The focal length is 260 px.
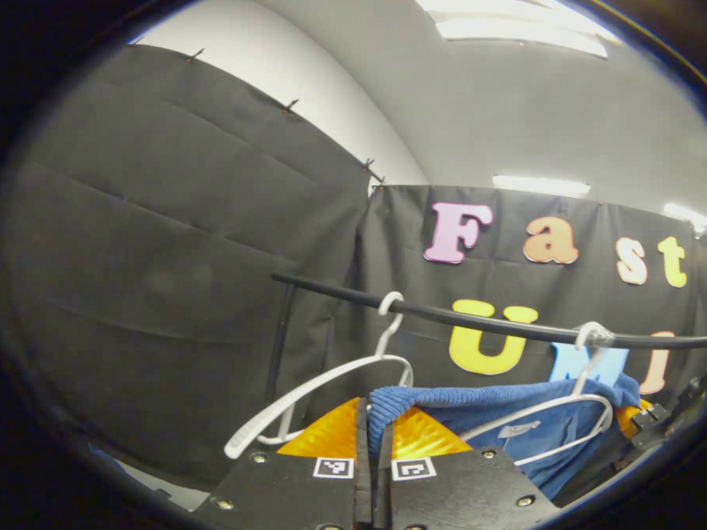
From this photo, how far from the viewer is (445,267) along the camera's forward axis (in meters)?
1.02

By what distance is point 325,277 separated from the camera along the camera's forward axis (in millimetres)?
1091

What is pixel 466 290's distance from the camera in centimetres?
93.6

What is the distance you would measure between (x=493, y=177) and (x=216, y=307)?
3.08m

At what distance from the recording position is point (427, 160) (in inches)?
105.79

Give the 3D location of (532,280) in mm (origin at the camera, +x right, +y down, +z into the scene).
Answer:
(698, 68, 800)

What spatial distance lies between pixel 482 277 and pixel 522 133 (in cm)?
195.6

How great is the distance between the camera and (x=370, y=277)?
3.569 feet

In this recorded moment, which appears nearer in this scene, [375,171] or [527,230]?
[527,230]

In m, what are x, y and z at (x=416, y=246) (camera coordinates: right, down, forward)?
(0.285, -0.096, 1.111)

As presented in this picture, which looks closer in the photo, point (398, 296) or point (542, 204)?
point (398, 296)

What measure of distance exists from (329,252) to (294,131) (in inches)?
26.96

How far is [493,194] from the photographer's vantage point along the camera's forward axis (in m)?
1.01

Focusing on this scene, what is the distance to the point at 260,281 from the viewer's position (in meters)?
0.89

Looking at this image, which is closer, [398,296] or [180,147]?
[398,296]

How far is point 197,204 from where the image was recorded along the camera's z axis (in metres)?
0.71

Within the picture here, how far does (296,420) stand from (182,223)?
1.02m
